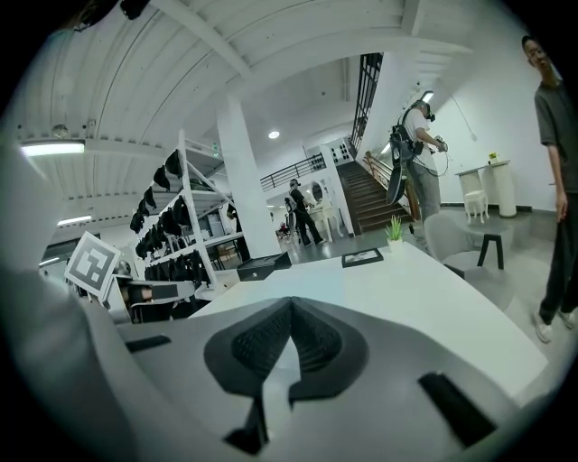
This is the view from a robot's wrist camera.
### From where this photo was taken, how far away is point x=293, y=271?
63.1 cm

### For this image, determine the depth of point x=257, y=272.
62.2 cm

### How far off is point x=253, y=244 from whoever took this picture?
131.7 cm

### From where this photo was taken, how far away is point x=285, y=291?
45.9 cm

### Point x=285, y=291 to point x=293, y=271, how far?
17.6 cm

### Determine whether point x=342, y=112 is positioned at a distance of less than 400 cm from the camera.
no

